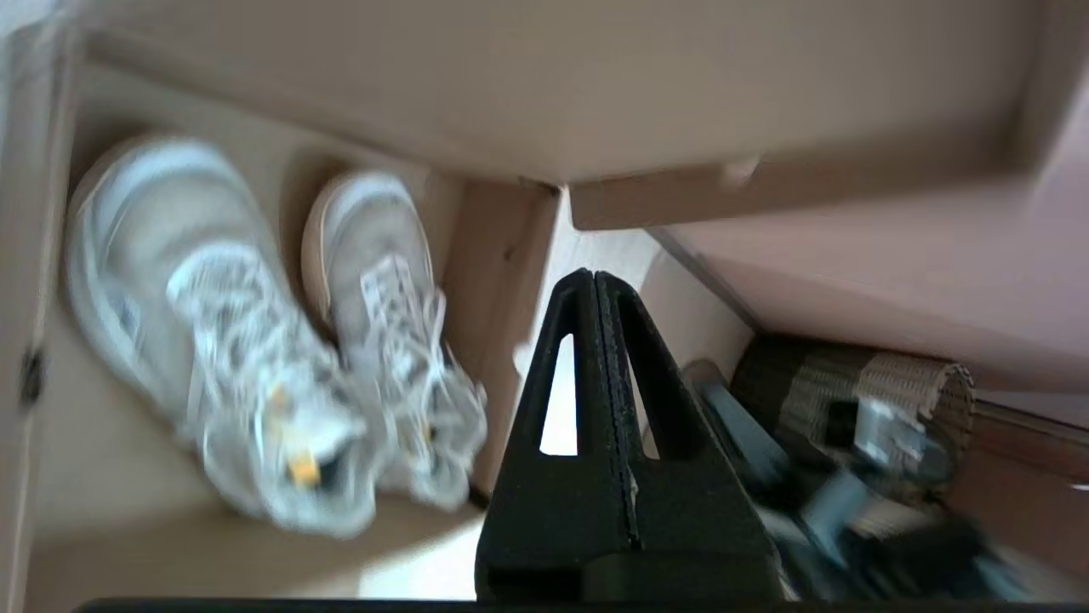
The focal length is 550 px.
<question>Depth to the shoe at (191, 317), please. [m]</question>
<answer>0.318 m.</answer>
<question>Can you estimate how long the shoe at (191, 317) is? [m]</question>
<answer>I'd say 0.267 m.</answer>
